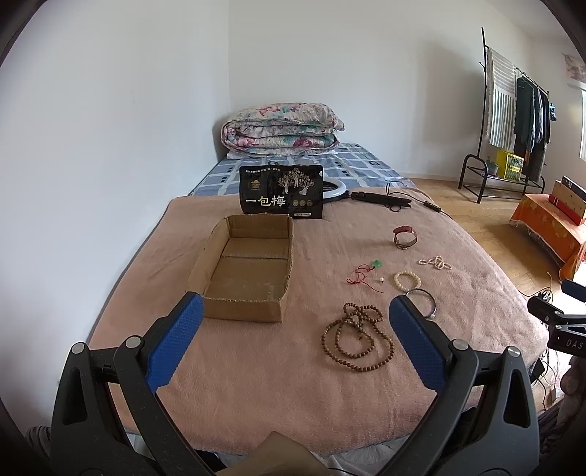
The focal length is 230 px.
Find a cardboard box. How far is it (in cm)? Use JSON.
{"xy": [241, 271], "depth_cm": 45.6}
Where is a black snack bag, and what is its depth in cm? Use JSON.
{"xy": [292, 190], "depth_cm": 62.2}
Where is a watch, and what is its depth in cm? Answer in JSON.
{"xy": [405, 229], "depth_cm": 49.2}
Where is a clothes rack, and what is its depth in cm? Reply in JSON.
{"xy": [481, 171], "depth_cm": 152.4}
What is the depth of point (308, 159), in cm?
124.4
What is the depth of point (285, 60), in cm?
138.7
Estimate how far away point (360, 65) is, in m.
1.417
